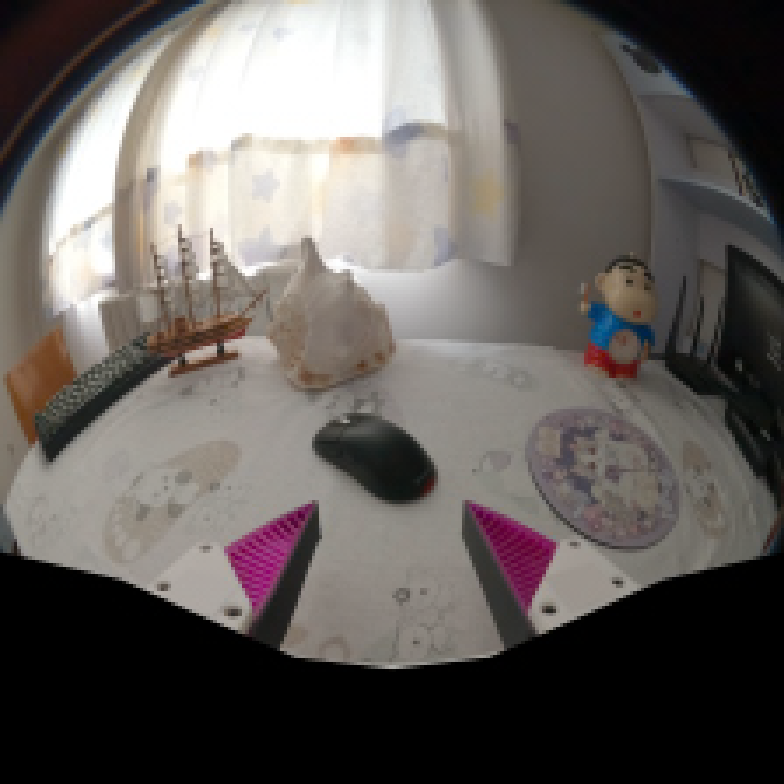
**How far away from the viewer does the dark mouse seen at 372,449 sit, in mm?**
approx. 264 mm

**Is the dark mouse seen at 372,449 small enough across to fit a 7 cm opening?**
yes

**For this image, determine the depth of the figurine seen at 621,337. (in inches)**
approx. 16.0 in

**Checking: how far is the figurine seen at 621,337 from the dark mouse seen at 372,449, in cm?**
approx. 45.4 cm

